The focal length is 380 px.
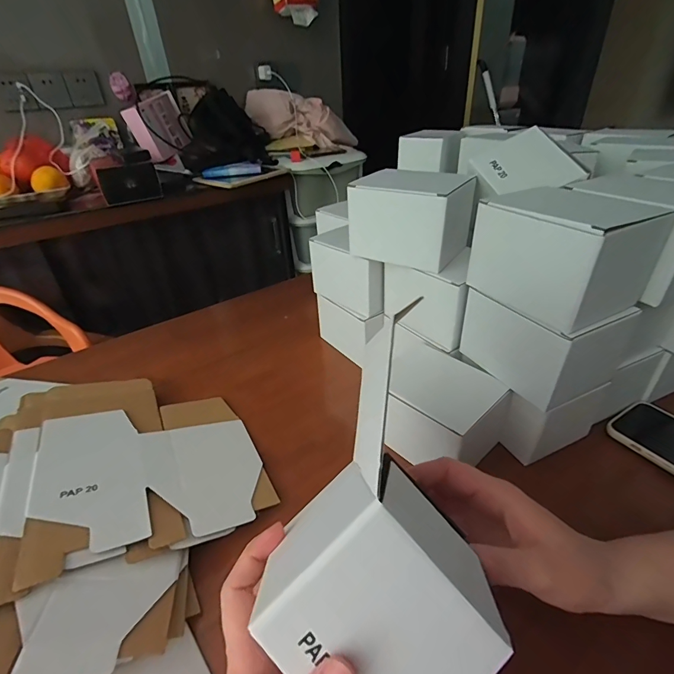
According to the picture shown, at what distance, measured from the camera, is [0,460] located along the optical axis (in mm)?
356

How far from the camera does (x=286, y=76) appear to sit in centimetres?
151.1

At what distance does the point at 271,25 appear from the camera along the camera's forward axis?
4.625 ft

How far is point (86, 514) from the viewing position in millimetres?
317

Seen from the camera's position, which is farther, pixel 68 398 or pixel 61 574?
pixel 68 398

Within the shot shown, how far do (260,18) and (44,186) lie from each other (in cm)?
99.9

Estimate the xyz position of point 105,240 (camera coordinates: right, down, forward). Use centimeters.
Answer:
(-63.1, -26.3, 103.8)

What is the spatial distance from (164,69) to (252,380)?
1239 millimetres

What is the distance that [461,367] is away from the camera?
1.357 ft

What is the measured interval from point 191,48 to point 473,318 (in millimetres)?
1349

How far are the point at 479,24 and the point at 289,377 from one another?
2339mm

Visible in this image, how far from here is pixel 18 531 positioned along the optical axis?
29.7cm

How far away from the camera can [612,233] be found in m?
0.257

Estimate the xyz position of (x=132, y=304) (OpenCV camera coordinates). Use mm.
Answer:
(-625, -99, 1164)

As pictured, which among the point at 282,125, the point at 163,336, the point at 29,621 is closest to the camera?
the point at 29,621

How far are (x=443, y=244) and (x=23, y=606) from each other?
1.468 ft

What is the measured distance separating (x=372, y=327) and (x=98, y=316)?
965mm

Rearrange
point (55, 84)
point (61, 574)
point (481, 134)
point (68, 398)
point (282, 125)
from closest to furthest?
point (61, 574) → point (68, 398) → point (481, 134) → point (55, 84) → point (282, 125)

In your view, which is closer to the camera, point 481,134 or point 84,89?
point 481,134

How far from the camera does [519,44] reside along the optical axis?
206.0 cm

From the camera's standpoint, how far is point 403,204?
395 millimetres

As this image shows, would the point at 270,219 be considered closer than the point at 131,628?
No

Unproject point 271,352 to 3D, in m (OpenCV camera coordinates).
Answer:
(-0.103, 0.024, 0.598)
